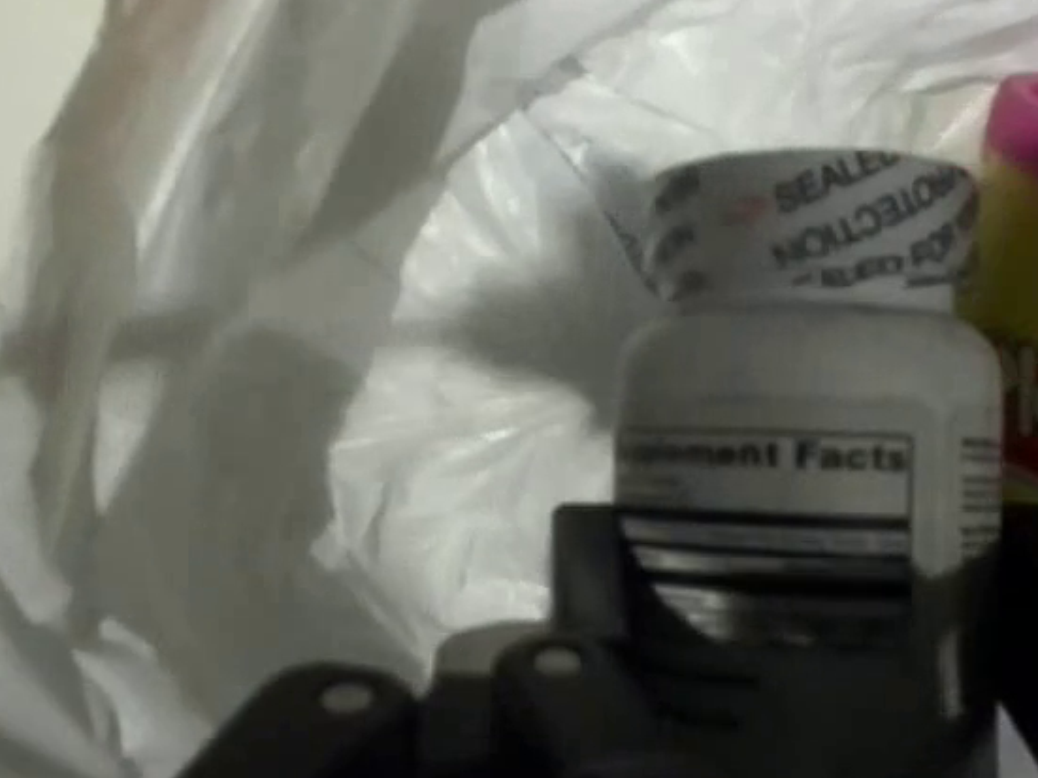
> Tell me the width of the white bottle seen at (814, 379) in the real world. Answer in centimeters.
Something like 4.3 cm.
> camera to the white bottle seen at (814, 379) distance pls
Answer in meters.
0.152 m from the camera.
